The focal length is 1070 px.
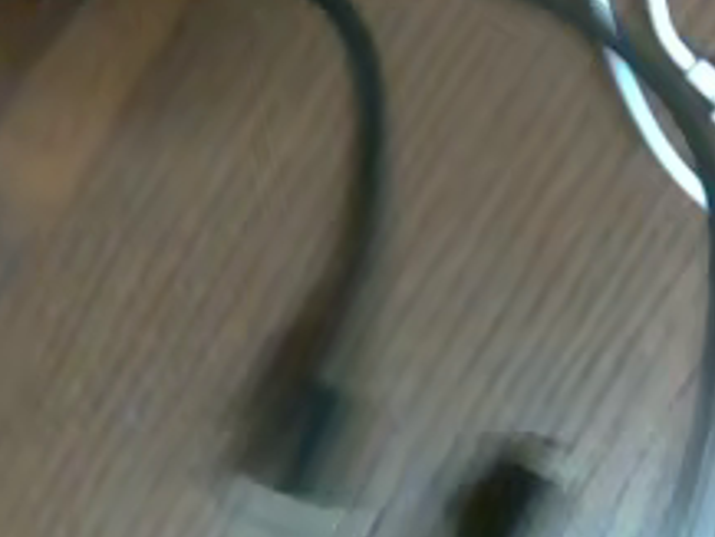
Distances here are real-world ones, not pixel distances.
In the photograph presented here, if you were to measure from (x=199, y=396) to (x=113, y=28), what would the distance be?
0.071 meters

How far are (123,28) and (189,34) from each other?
0.012 metres

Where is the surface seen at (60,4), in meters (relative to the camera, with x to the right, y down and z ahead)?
(-0.056, -0.049, 0.201)

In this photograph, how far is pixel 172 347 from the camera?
20.4 cm

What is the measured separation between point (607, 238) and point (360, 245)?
1.80 inches

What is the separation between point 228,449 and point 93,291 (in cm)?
4.0

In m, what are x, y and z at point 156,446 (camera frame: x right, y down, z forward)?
(-0.040, 0.035, 0.205)

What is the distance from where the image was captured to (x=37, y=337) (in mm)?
203

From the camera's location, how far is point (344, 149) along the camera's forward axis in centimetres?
20.4

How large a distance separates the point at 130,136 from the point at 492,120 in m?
0.068

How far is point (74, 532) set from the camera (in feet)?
0.671

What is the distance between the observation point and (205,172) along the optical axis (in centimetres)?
20.4

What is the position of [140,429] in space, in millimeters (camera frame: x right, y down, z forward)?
(-43, 32, 205)

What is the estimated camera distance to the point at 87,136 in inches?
7.98

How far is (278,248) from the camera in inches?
8.05

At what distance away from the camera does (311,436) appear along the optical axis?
20.6 cm

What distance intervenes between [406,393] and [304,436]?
21 mm

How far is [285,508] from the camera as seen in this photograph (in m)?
0.206
